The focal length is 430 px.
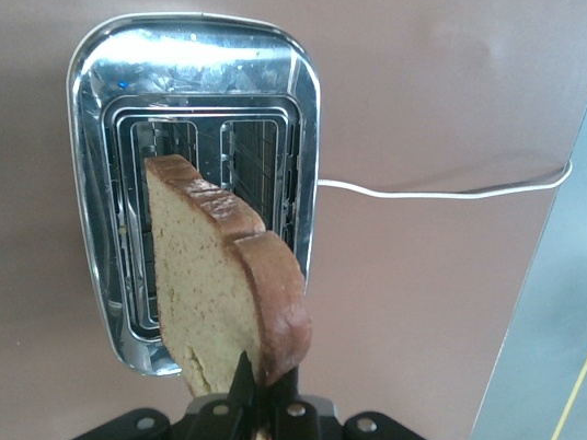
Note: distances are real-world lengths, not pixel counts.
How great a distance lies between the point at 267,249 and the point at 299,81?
5.84 inches

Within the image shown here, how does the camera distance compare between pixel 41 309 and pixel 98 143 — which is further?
pixel 41 309

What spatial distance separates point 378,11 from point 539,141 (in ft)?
1.116

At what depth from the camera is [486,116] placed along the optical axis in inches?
22.43

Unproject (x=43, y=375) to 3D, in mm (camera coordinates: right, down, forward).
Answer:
(-281, 175, 474)

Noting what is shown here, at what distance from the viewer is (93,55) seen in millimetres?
223

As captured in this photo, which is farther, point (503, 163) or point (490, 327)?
point (490, 327)

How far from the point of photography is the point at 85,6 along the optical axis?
36.0 centimetres

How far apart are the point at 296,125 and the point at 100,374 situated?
1.327 feet

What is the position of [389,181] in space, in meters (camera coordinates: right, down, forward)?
(0.125, -0.051, 0.551)

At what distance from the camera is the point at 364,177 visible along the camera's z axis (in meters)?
0.534

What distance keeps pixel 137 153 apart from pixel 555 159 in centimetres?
64.5

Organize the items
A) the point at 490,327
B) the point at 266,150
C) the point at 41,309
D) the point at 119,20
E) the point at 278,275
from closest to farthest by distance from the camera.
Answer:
the point at 278,275 → the point at 119,20 → the point at 266,150 → the point at 41,309 → the point at 490,327

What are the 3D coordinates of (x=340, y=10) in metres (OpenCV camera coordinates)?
(0.049, -0.219, 0.442)

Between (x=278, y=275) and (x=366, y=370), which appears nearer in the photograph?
(x=278, y=275)

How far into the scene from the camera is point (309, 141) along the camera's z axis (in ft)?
0.940

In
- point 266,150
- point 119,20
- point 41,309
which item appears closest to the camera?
point 119,20

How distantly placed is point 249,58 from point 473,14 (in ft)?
1.246

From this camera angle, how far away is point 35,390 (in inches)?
18.79

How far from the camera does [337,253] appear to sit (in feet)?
1.856

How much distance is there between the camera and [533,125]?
60.8cm

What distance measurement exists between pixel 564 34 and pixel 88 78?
61.0cm

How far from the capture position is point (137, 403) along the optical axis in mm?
537
